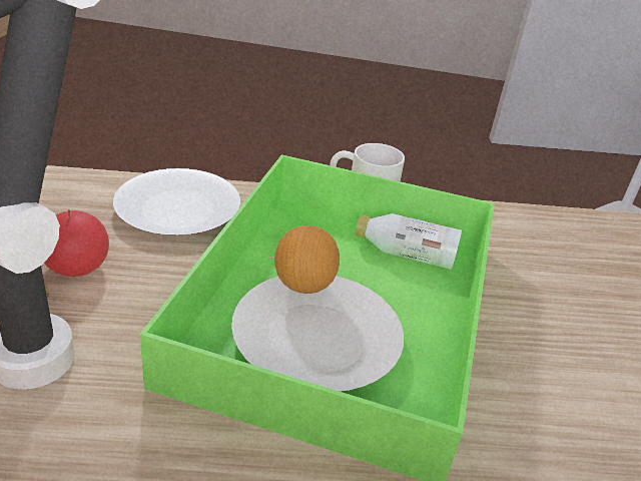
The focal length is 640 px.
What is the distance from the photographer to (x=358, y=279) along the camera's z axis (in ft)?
2.655

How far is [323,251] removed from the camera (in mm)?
706

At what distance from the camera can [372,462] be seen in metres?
0.588

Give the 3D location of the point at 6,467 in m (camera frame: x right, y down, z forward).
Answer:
(-0.273, 0.197, 0.543)

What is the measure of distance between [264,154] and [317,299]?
220.2 cm

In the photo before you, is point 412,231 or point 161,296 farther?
point 412,231

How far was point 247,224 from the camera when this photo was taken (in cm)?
81.9

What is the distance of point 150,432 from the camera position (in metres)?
0.590

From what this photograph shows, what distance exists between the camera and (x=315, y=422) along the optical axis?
1.908ft

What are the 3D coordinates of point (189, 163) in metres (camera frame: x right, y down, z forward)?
(-0.570, -0.334, 2.758)

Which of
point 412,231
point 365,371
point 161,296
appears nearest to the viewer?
point 365,371

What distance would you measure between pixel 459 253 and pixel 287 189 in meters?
0.259

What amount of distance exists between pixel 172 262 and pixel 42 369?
0.235 m

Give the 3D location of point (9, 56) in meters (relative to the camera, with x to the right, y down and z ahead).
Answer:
(-0.246, -0.145, 0.494)

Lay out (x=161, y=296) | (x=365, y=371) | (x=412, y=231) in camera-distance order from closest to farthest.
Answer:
(x=365, y=371), (x=161, y=296), (x=412, y=231)

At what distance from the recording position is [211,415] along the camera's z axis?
2.014ft

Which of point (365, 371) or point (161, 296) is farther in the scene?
point (161, 296)

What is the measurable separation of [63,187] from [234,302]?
355 millimetres

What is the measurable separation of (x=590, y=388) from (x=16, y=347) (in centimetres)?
59.3

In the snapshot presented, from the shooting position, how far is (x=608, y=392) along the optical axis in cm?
69.9

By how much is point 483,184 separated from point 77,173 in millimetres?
2211

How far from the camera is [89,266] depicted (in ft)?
2.408
